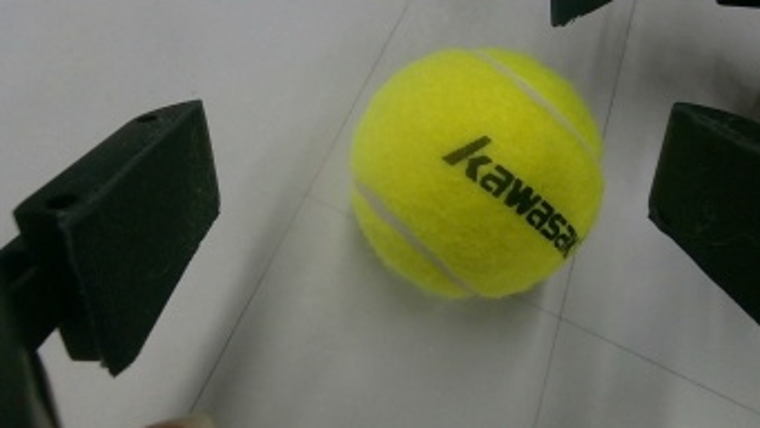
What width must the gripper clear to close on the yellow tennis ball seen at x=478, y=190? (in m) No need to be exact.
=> 0.06 m or so.
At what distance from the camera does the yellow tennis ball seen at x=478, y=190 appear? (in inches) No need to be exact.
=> The yellow tennis ball seen at x=478, y=190 sits about 4 in away.
